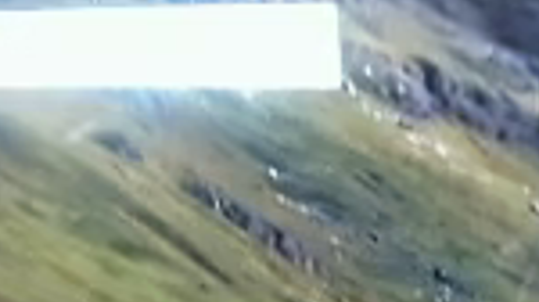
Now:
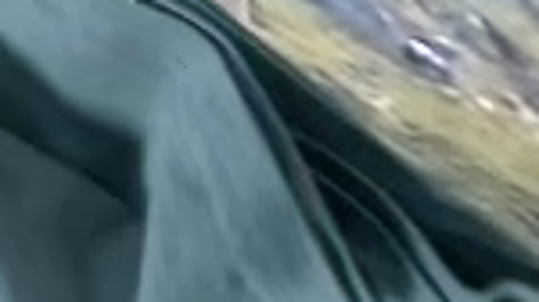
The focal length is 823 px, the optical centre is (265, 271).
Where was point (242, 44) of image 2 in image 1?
moved
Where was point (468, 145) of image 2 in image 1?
[312, 117]
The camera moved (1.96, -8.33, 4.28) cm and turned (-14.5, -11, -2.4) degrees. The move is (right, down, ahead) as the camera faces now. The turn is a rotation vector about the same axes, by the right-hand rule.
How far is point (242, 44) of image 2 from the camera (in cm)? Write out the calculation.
Match in image 1: it moved, so can't triangulate
Depth ≈ 20.7 cm
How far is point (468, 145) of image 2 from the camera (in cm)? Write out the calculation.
Match in image 1: (312, 117)
Lens distortion: small
Without the rotation = (312, 117) rotated by (14.5, 11, 2.4) degrees = (499, -118)
Parallax in y = -118 − 145 = -263 px
Pixels from centre = -118 − 271 = -389 px
Depth = (focal length × move down − pixels from centre × move ahead) ÷ parallax = (823 × (-8.33) − (-389) × 4.28) ÷ (-263) = (-6855.59 − (-1664.92)) ÷ (-263) = -5190.67 ÷ (-263) = 19.7 cm
